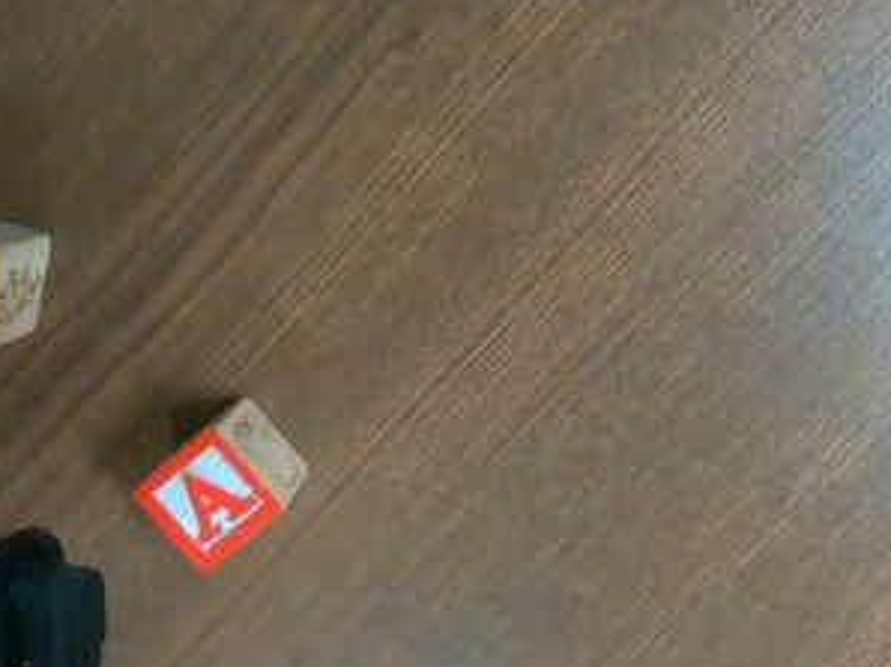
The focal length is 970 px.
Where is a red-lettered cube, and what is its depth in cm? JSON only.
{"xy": [216, 495], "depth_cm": 26.2}
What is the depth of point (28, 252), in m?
0.268
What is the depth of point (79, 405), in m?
0.289
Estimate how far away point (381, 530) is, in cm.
29.6
